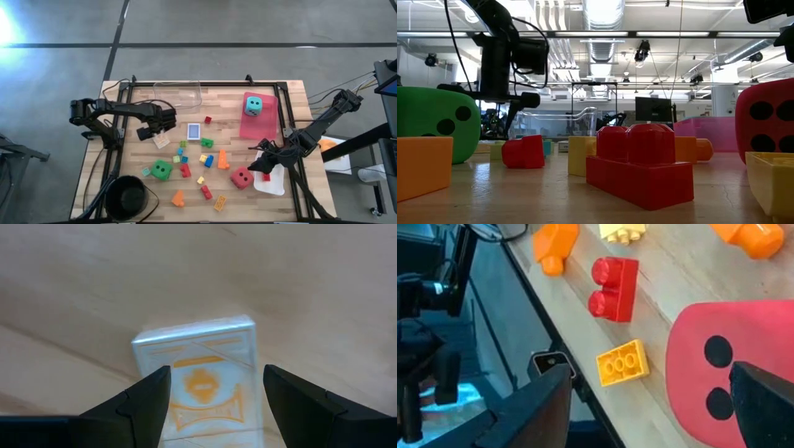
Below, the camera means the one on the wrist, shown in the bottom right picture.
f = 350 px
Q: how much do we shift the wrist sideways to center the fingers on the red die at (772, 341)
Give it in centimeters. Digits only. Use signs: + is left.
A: -5.9
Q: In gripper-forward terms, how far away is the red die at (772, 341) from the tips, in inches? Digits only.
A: 2.2
